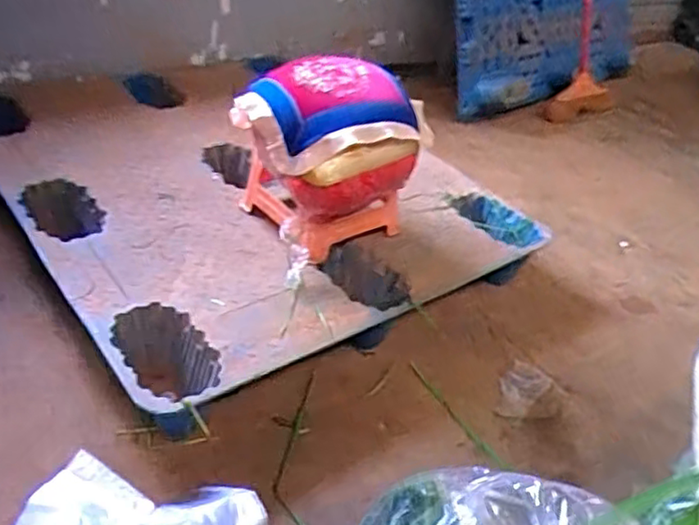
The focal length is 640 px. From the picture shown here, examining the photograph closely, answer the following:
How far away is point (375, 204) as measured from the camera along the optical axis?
125.0cm

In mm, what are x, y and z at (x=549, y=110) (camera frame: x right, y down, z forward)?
(699, -531, 2242)

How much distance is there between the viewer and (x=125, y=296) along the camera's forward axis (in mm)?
1129

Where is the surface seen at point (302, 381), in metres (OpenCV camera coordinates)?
(-0.085, 0.216, 1.174)

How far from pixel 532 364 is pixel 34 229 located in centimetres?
101.5

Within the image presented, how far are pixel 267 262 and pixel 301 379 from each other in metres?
0.23

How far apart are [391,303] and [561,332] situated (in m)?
0.44

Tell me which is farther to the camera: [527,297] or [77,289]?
[527,297]

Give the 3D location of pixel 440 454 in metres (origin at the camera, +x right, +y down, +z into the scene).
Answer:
(0.155, 0.327, 1.093)

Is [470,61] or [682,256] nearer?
[682,256]

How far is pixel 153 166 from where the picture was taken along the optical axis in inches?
60.64

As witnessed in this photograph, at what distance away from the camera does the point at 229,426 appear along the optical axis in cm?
110.9

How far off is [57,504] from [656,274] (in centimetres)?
137.7

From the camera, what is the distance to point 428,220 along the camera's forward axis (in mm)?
1452

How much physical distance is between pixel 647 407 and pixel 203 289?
91.3cm

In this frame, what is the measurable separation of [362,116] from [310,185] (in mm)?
149

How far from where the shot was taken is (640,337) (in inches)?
54.91

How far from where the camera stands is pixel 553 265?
162.8cm

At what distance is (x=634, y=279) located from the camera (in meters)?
1.55

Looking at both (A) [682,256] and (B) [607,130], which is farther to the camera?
(B) [607,130]

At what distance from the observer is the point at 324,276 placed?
124.1cm

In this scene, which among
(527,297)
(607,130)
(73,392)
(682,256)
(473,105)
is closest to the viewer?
(73,392)

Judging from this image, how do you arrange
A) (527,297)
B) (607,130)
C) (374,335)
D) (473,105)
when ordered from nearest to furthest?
(374,335), (527,297), (473,105), (607,130)
